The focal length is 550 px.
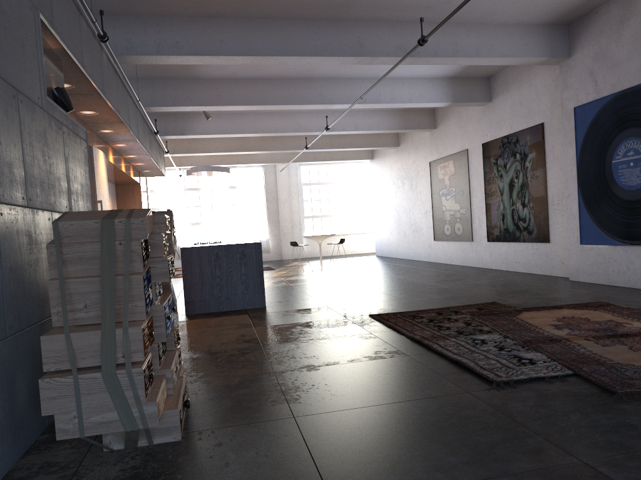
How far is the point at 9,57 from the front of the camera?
3188 mm

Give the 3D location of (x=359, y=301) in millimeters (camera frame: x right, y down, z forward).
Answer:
(226, 721, 8067)

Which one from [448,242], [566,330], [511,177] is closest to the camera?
[566,330]

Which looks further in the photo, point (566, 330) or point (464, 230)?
point (464, 230)

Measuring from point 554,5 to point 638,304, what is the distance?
14.0 feet

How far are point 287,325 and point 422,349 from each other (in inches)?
82.8

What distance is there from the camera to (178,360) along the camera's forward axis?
160 inches

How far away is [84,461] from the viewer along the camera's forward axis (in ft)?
9.11

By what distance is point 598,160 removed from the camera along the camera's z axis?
8.06m

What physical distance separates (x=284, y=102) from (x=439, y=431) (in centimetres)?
860

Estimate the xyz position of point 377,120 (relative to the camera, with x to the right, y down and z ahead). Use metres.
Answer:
(0.82, -3.30, 13.87)

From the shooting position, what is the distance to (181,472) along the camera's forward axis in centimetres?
257

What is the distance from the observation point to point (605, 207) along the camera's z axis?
315 inches

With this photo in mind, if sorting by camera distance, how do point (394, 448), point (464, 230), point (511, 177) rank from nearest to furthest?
1. point (394, 448)
2. point (511, 177)
3. point (464, 230)

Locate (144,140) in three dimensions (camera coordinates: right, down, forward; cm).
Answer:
(-357, -200, 994)

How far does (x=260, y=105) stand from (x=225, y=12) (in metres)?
3.21

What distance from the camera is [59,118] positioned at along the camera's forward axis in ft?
13.7

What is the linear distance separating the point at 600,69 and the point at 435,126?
6484mm

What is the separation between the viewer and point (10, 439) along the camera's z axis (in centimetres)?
278

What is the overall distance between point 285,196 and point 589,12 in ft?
49.2

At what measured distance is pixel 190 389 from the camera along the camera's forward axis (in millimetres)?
3981

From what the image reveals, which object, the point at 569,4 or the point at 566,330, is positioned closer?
the point at 566,330

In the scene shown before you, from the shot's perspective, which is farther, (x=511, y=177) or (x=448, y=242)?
(x=448, y=242)
